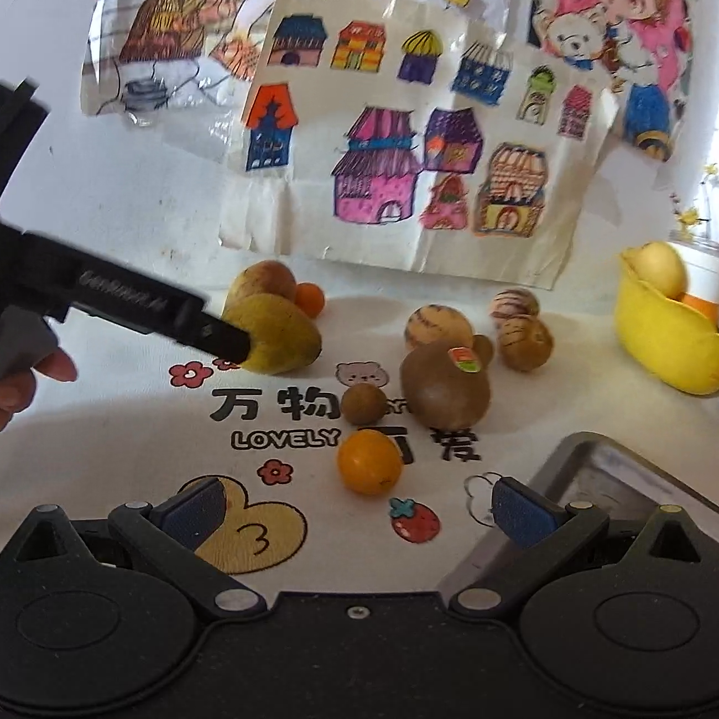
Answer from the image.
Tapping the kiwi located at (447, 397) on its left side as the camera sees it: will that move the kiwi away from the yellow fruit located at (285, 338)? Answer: Yes.
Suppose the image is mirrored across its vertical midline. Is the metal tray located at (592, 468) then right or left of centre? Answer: Left.
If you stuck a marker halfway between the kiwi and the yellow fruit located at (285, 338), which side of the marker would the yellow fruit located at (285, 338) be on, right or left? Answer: Left.
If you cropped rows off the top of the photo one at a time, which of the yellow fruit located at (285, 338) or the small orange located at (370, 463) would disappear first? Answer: The yellow fruit.
